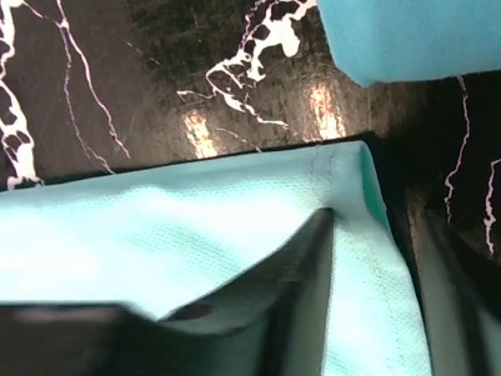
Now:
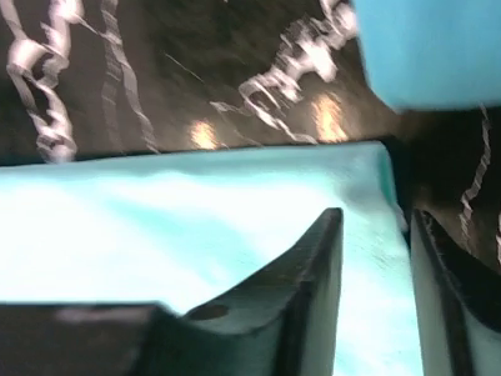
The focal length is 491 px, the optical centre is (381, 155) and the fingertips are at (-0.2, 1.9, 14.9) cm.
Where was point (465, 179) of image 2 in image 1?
[448, 161]
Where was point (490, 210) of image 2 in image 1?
[475, 190]
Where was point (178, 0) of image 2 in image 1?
out of view
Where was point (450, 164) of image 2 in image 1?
[430, 143]
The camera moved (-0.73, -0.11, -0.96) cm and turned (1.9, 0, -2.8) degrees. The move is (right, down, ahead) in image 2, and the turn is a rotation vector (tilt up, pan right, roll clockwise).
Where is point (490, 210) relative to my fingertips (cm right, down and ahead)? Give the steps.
In image 1: (475, 190)
Lens distortion: small
With the camera's turn undone = (475, 190) rotated by (-1.9, 0, 2.8) degrees = (473, 211)
Parallax in x = 473 - 490 = -17 px
Pixels from centre = 473 - 381 = 92 px
Depth = (focal length * move right - pixels from centre * move ahead) / parallax = (491 * (-0.73) - 92 * (-0.96)) / (-17) = (-358.43 - (-88.32)) / (-17) = -270.11 / (-17) = 15.9 cm
Right of the camera = (x - centre x) * depth / focal length = (490 - 381) * 15.9 / 491 = 3.5 cm
Down from the camera = (y - centre y) * depth / focal length = (210 - 155) * 15.9 / 491 = 1.8 cm
From the fingertips = (right, down, depth) - fingertips = (3.5, 1.8, 15.9) - (-0.2, 1.9, 14.9) = (3.7, -0.1, 1.0) cm
Between the fingers? maybe
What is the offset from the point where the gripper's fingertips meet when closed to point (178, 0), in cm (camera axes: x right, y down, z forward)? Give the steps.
In image 1: out of view, so can't triangulate
Depth ≈ 16.0 cm
Right of the camera = (x - centre x) * depth / focal length = (178 - 381) * 16.0 / 491 = -6.6 cm
Down from the camera = (y - centre y) * depth / focal length = (0 - 155) * 16.0 / 491 = -5.1 cm
From the fingertips = (right, down, depth) - fingertips = (-6.6, -5.1, 16.0) - (-0.2, 1.9, 14.9) = (-6.4, -7.0, 1.1) cm
Between the fingers? no
